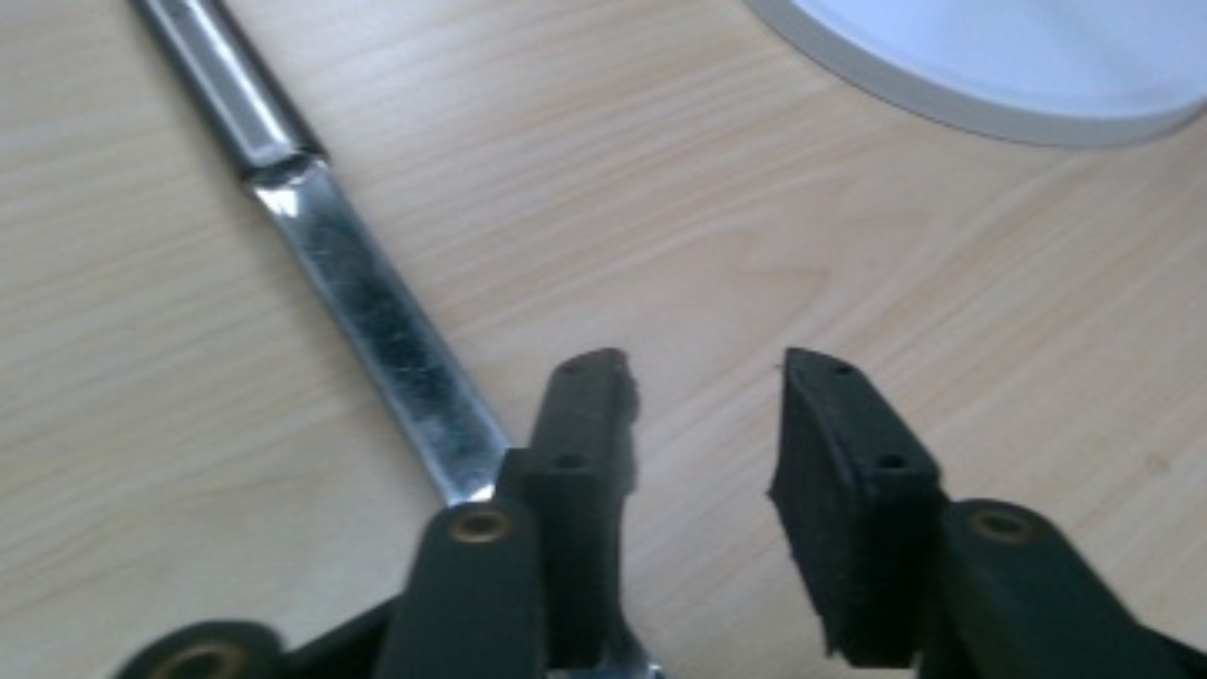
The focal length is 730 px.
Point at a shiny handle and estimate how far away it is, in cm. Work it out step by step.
Pixel: (259, 128)
Opposite edges: (185, 81), (246, 40)
Span in the image = sqrt((246 - 185)**2 + (81 - 40)**2) = 73 px
Real span ~ 1.9 cm
Depth = focal length * real span / span in the image = 730 * 1.9 / 73 = 19.0 cm
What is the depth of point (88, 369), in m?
0.157
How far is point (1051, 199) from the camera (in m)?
0.221
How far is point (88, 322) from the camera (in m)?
0.162
